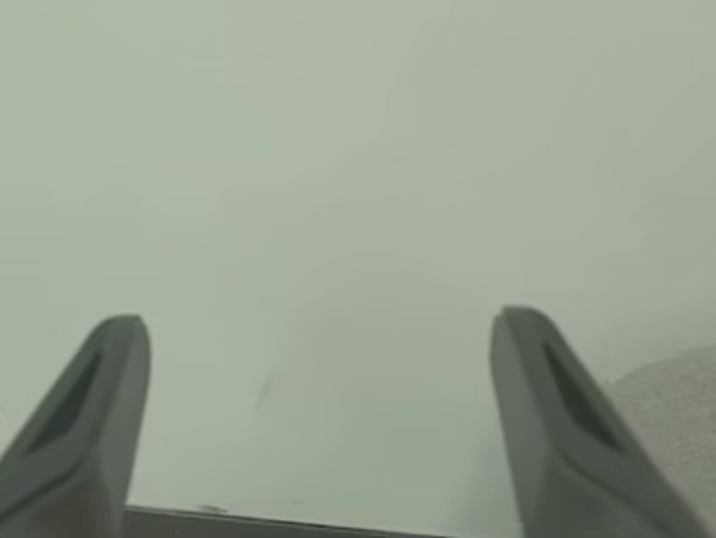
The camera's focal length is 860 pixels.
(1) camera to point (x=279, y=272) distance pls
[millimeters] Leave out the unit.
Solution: 577
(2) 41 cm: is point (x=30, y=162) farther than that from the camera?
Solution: yes
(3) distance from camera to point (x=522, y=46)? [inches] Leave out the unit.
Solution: 18.5
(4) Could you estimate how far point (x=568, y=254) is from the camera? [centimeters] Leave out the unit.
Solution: 53.0
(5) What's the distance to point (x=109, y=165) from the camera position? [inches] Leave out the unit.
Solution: 21.9
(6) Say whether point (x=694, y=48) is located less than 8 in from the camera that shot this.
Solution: no
